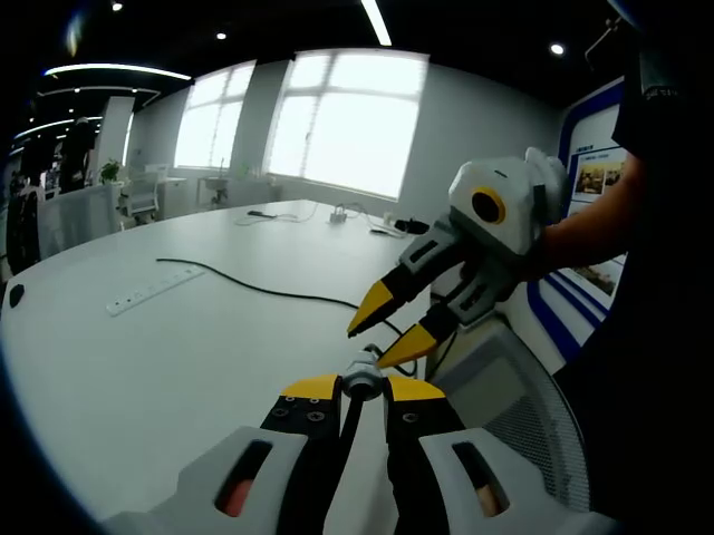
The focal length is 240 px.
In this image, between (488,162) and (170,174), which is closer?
(488,162)

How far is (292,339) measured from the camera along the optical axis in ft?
1.33

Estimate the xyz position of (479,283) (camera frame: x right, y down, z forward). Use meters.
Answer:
(0.090, 0.010, 0.164)

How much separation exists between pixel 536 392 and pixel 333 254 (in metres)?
0.78

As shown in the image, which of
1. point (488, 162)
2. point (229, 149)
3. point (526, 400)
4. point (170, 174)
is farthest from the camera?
point (170, 174)

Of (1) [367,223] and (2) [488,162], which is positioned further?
(1) [367,223]

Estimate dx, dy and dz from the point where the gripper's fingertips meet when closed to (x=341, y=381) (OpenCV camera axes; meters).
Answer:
(-0.013, -0.004, -0.008)

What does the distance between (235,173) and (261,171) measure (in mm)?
531

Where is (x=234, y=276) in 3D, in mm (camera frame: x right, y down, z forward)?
(-329, 17, 555)

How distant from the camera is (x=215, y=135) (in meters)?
2.90

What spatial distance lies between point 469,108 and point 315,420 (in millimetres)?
2801

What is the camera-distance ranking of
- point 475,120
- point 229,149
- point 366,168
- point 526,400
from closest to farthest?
point 526,400 → point 475,120 → point 366,168 → point 229,149

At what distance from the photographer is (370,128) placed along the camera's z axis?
2.35 m

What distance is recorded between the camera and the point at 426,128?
6.951 ft

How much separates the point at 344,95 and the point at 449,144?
4.588ft

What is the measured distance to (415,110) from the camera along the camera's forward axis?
213.5 centimetres

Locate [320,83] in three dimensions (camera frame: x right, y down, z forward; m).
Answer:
(-0.519, -2.419, 2.310)

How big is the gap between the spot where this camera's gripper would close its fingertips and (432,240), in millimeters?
128

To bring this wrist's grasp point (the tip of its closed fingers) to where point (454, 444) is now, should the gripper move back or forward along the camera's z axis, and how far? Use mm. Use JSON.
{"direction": "back", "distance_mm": 63}

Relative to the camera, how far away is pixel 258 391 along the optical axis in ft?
0.91

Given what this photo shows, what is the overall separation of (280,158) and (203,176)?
5.314 feet

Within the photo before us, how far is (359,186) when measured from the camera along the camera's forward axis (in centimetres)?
261.1

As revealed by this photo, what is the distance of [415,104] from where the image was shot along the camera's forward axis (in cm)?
211.2

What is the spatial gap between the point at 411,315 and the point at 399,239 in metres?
0.89

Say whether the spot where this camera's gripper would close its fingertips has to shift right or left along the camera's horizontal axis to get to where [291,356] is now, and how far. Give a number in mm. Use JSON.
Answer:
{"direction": "left", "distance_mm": 119}

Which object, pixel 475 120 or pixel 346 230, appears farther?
pixel 475 120

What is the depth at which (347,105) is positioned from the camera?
2.33 meters
